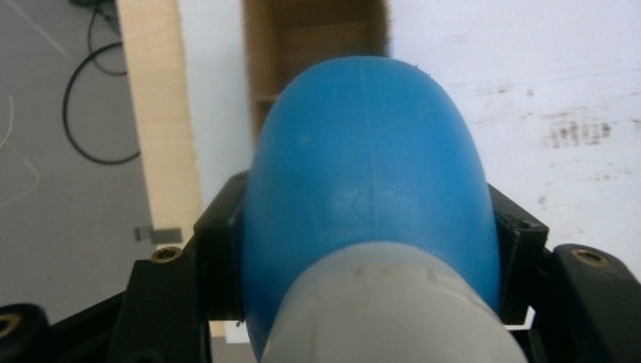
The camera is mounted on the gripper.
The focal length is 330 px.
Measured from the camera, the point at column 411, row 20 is 369mm away.
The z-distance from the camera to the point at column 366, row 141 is 71mm.
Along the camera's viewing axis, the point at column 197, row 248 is 74mm out.
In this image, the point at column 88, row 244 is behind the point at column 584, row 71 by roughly 823mm.
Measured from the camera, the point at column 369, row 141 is 71mm away.
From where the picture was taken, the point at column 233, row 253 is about 75mm away.
